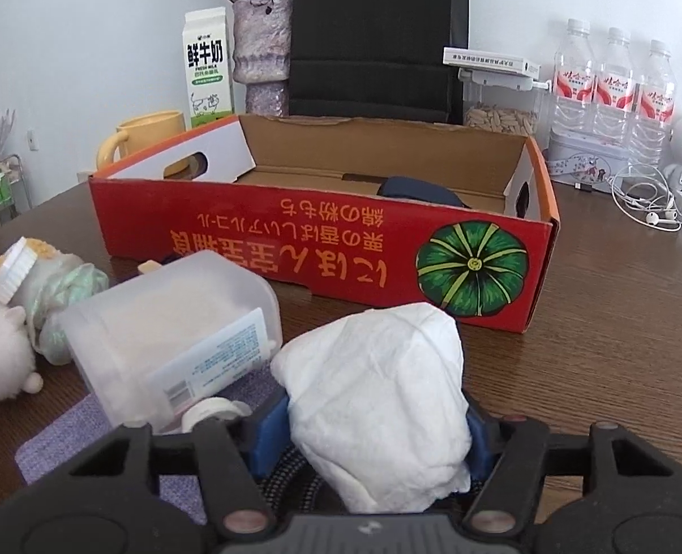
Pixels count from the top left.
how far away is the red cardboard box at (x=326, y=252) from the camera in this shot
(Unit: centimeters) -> 23.8
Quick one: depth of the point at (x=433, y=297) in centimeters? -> 22.9
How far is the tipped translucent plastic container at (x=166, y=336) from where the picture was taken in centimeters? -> 14.1
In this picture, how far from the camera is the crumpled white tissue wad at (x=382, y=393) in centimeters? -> 11.1
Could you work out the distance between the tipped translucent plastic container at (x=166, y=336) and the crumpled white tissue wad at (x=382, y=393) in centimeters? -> 8.1
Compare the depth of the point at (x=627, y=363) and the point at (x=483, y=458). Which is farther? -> point at (x=627, y=363)
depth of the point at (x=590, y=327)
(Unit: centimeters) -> 22.6
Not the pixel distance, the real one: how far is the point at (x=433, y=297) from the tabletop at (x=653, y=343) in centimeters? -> 14.9
